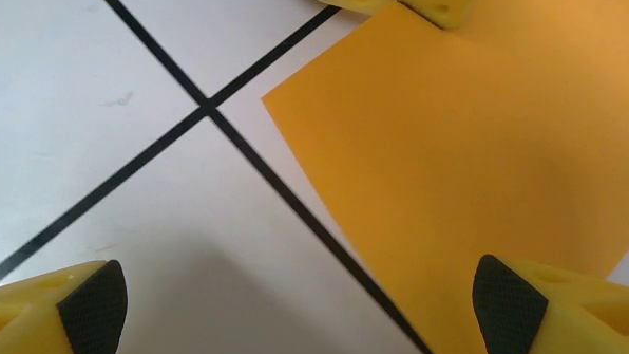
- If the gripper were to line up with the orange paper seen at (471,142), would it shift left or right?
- Right.
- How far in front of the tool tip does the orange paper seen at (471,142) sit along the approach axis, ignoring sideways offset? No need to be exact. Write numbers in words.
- Thirty-one millimetres.
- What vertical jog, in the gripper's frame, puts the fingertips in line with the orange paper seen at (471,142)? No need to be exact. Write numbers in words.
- Up by nineteen millimetres.
